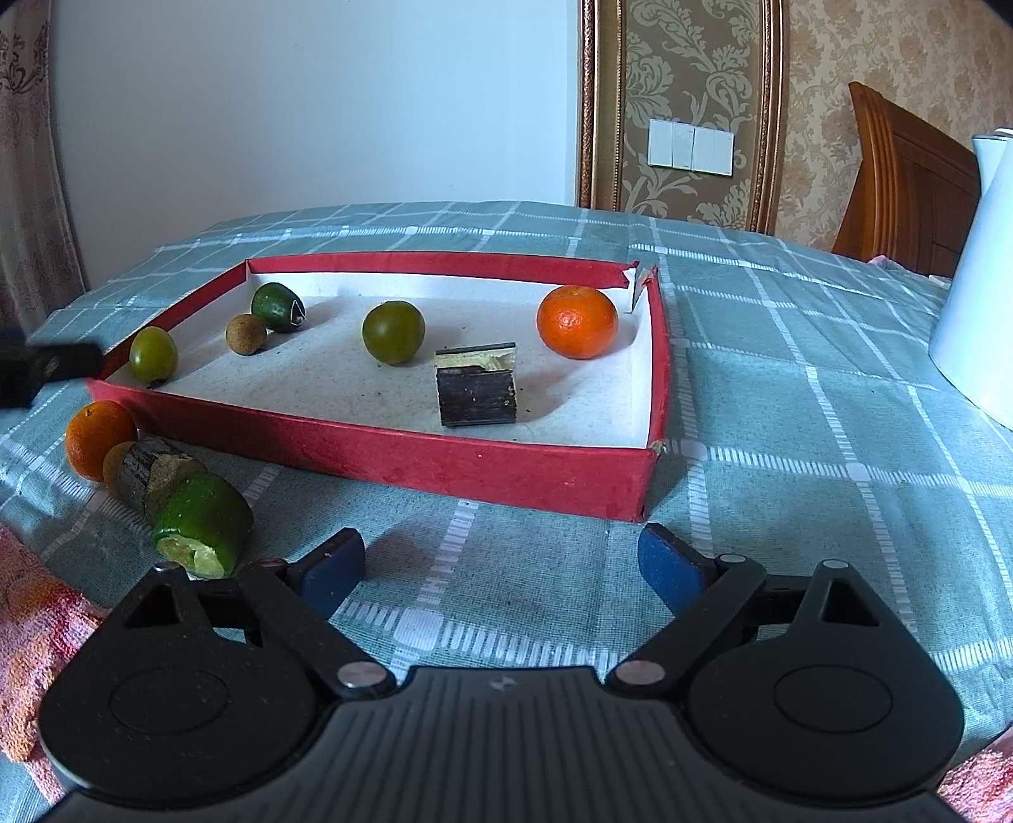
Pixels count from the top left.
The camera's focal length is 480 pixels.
- If this shot were displayed unmirrored, unlike a selfie preview, is the small orange at (x=578, y=321) on the right or left of the cut green fruit at (x=206, y=524)?
1. right 2. left
- 1
- If I'm looking into the lens and want the cut green fruit at (x=206, y=524) moved next to the small orange at (x=578, y=321), do I move it to my right or left?
1. left 2. right
- 1
- In a re-render with exponential distance fog, which would show weaker contrast, the cut green fruit at (x=206, y=524) or the small orange at (x=578, y=321)?
1. the small orange 2. the cut green fruit
- 1
- Sorting objects by depth in ascending order, with depth measured from the camera, which comes last, the small orange at (x=578, y=321) or the cut green fruit at (x=206, y=524)?
1. the cut green fruit 2. the small orange
- 2
